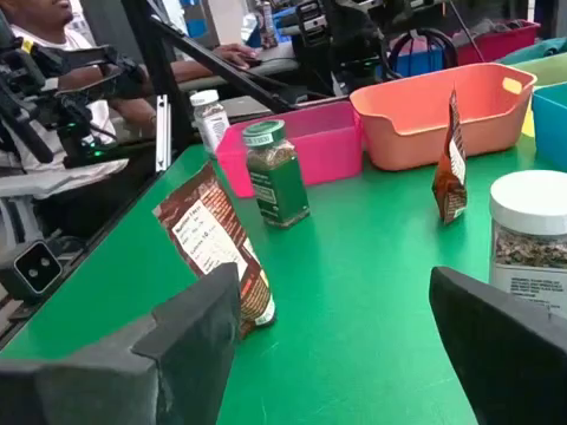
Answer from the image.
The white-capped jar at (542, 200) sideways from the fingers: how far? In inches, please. 4.1in right.
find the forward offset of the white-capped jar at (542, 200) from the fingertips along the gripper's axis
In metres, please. About 0.076m.
